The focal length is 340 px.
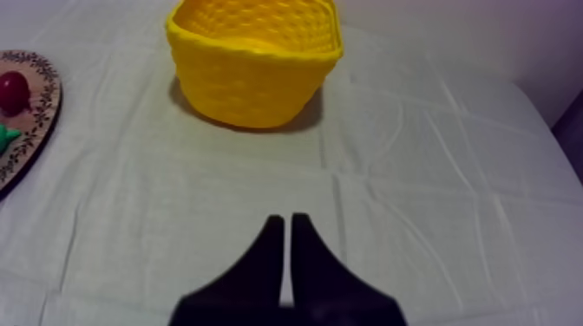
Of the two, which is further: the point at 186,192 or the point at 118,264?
the point at 186,192

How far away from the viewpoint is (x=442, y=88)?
0.56 meters

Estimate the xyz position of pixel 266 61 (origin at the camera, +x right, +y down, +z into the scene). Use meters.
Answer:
(-0.030, -0.090, 0.285)

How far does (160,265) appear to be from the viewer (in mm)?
243

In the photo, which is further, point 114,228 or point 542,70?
point 542,70

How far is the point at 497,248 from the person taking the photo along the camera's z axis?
0.34 meters

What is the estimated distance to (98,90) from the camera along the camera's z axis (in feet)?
1.14

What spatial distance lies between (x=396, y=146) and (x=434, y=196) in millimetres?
80

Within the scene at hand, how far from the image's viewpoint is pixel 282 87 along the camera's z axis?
1.032 ft

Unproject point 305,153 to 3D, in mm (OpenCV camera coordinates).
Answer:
(5, -11, 363)

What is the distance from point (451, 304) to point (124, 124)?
1.252 ft

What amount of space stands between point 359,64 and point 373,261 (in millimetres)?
342

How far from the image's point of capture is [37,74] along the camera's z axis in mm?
327

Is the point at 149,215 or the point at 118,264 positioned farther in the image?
the point at 149,215

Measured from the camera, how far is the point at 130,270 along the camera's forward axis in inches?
9.17

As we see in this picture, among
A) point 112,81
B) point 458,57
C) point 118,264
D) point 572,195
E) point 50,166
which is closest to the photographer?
point 118,264

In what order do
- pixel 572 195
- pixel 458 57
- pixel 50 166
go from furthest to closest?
pixel 458 57
pixel 572 195
pixel 50 166

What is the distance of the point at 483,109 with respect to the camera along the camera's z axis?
0.55 metres

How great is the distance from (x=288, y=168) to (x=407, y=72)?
0.33 metres

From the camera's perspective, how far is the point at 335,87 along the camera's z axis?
1.517ft

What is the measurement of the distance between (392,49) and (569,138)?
2.014ft

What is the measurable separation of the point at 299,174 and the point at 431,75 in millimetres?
378

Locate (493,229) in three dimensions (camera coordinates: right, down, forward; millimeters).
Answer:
(235, 80, 360)
